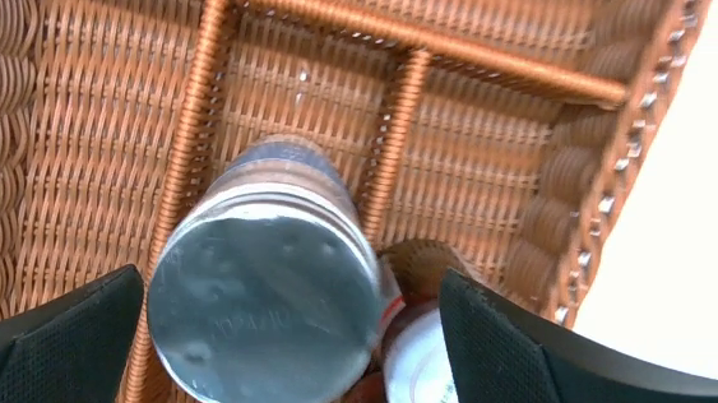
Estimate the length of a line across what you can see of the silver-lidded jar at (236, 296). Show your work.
Actual size ≈ 5.6 cm
Edges: (151, 333), (365, 241)
Apparent size = √((365 - 151)² + (333 - 241)²) = 233 px
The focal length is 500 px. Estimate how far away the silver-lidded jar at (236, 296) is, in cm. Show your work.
Distance from the camera = focal length · actual size / apparent size = 500 · 5.6 / 233 = 12.0 cm
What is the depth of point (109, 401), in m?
0.13
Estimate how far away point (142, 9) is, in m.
0.24
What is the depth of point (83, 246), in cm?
27.1
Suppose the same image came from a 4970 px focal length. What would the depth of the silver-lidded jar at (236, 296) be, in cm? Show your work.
Distance from the camera = focal length · actual size / apparent size = 4970 · 5.6 / 233 = 119.5 cm
